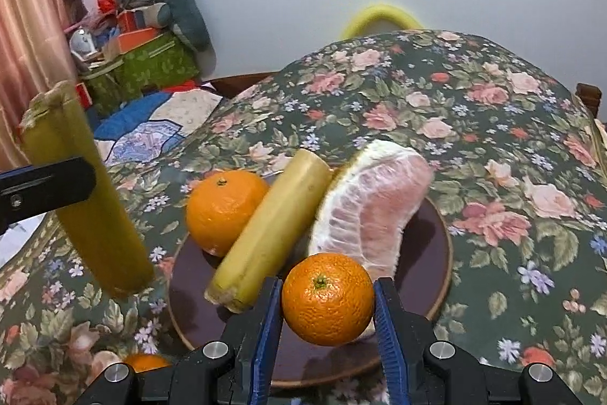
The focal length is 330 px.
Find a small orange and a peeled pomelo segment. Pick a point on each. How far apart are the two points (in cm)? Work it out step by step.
Small orange: at (327, 296), depth ≈ 10.3 cm
Peeled pomelo segment: at (365, 211), depth ≈ 17.9 cm
Offset across the image ≈ 3.4 cm
Depth offset = 17.9 - 10.3 = 7.6 cm
Straight-line distance = √(offset across the image² + depth offset²) = √(3.4² + 7.6²) = 8.3 cm
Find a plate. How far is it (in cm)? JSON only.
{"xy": [422, 279], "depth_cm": 18.9}
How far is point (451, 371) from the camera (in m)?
0.068
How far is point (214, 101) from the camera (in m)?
0.927
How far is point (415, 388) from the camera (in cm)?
6.8
